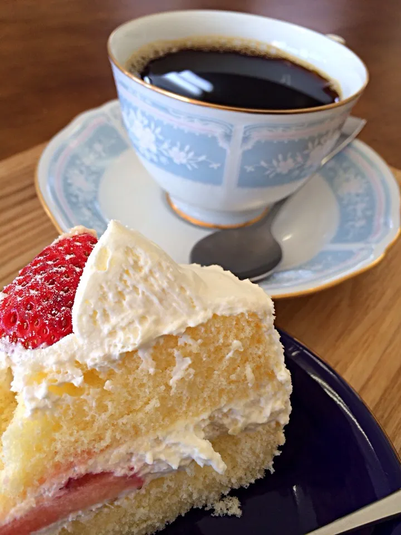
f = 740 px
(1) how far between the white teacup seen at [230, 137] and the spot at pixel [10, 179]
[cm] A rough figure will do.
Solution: 11 cm.
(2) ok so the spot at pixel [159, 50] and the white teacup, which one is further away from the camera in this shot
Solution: The spot at pixel [159, 50].
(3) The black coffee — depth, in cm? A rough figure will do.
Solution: 29 cm.
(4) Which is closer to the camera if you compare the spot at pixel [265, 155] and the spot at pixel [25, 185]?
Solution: The spot at pixel [265, 155].
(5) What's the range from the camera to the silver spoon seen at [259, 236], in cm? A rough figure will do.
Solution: 29 cm.
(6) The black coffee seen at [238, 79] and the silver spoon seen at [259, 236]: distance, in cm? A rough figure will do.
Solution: 6 cm.
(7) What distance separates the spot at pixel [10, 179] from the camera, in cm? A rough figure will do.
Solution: 31 cm.
